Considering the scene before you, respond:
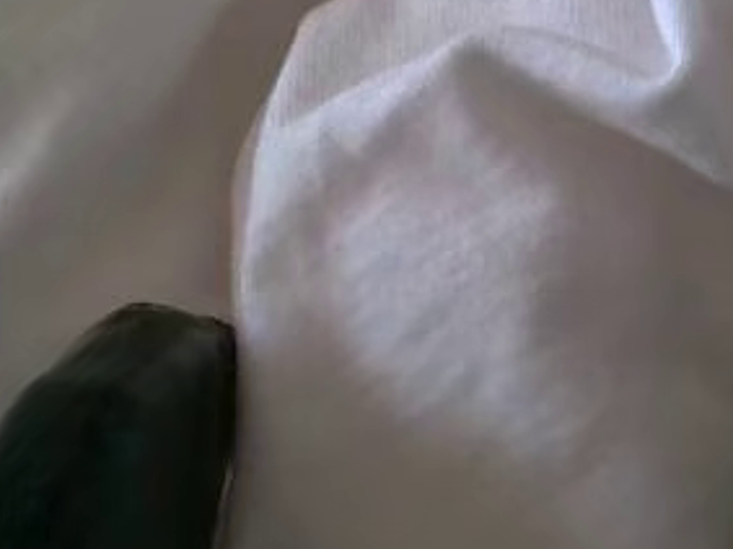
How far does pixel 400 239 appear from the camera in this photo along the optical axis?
0.292 feet

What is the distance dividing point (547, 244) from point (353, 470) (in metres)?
0.03

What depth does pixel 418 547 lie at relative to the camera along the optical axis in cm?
9.0

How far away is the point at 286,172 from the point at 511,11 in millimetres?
24

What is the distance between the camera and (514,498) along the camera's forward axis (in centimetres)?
8.5

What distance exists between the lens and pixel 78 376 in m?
0.08

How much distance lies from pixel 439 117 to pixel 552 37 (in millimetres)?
12

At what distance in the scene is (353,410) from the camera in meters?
0.09

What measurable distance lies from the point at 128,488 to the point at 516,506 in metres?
0.03

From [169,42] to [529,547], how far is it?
0.186 ft

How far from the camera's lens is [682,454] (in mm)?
84

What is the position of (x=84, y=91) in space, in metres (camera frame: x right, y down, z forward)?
(-0.026, -0.017, 0.100)

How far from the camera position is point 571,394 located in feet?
0.28

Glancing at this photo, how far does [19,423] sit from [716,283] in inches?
2.15

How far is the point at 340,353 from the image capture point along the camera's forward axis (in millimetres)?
91

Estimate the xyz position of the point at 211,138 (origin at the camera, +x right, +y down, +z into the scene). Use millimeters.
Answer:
(-15, -13, 106)

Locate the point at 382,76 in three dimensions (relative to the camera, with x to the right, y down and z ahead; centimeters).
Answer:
(0.1, -1.7, 9.2)

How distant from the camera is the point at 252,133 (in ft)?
0.34
